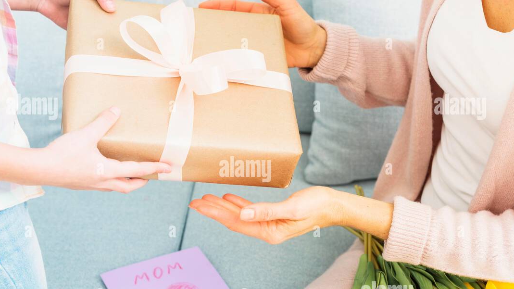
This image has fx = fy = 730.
Looking through the camera, the gift box is about 852 mm away.
From the lens, the white ribbon is about 868 mm away.
The distance of the gift box located at x=184, y=90 from the white ribbon located at x=181, y=67 is about 34 mm.
